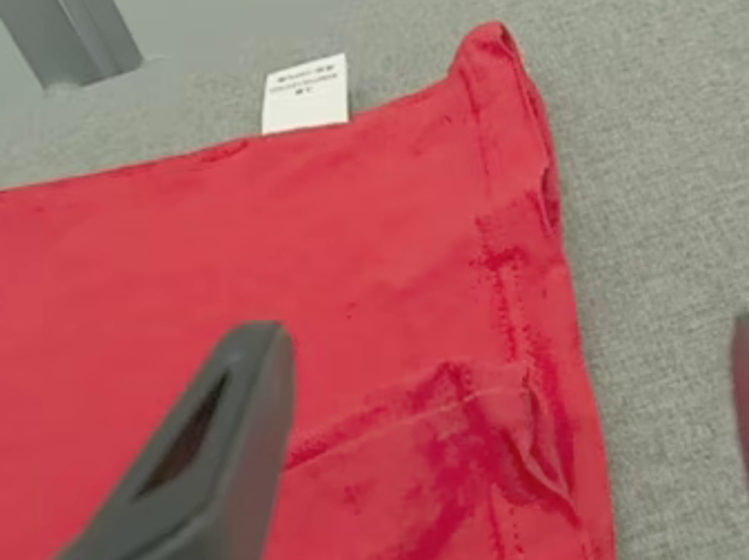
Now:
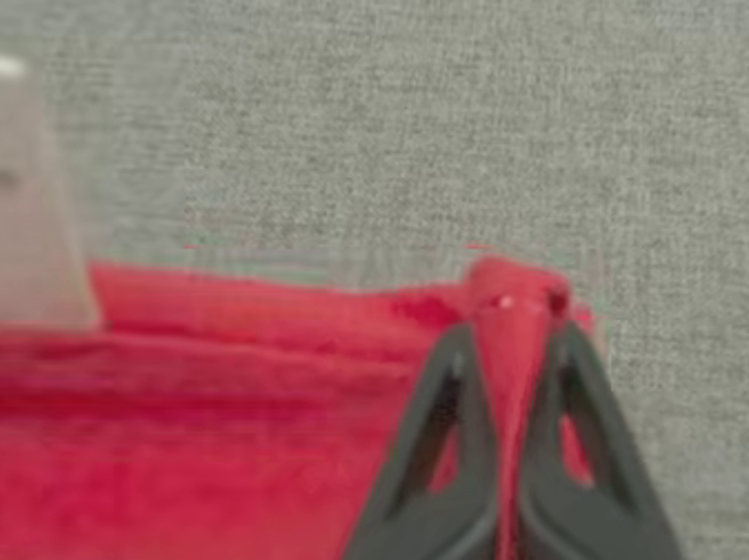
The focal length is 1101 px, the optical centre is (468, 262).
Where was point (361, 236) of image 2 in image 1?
hidden
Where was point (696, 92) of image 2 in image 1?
[597, 120]
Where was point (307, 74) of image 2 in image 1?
hidden
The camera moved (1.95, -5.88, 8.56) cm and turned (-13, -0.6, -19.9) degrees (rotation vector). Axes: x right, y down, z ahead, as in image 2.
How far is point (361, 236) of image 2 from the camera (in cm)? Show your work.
Match in image 1: hidden, so can't triangulate
Estimated depth ≈ 18.0 cm
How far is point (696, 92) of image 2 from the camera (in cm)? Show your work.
Match in image 1: (597, 120)
Lens distortion: small
With the camera's turn undone = (597, 120) rotated by (13, 0.6, 19.9) degrees = (703, -82)
Parallax in y = -82 − 92 = -174 px
Pixels from centre = -82 − 262 = -344 px
Depth = (focal length × move down − pixels from centre × move ahead) ÷ parallax = (1101 × (-5.88) − (-344) × 8.56) ÷ (-174) = (-6473.88 − (-2944.64)) ÷ (-174) = -3529.24 ÷ (-174) = 20.3 cm
